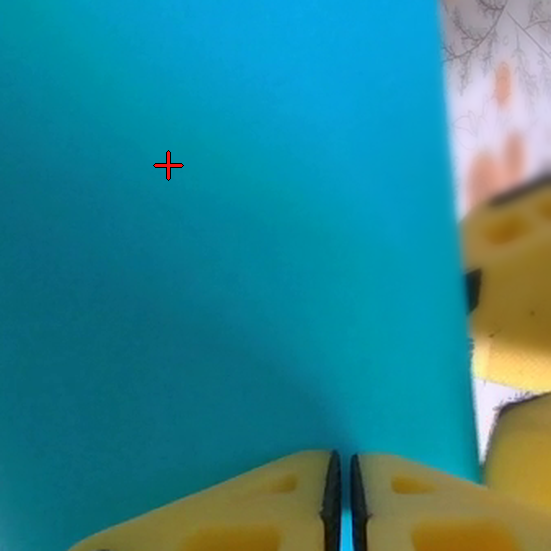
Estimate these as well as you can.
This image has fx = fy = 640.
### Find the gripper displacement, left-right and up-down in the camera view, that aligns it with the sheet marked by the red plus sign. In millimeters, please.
left: 23 mm, up: 46 mm

